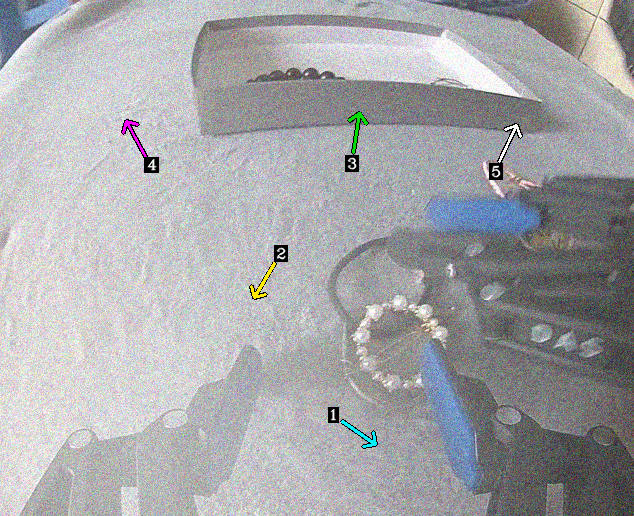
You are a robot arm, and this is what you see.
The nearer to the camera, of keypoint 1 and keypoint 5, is keypoint 1.
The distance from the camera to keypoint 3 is 9 inches.
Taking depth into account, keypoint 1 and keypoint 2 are 3 inches apart.
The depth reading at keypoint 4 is 9 inches.
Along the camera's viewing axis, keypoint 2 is 6 inches out.
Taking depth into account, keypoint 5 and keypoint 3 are 6 inches apart.
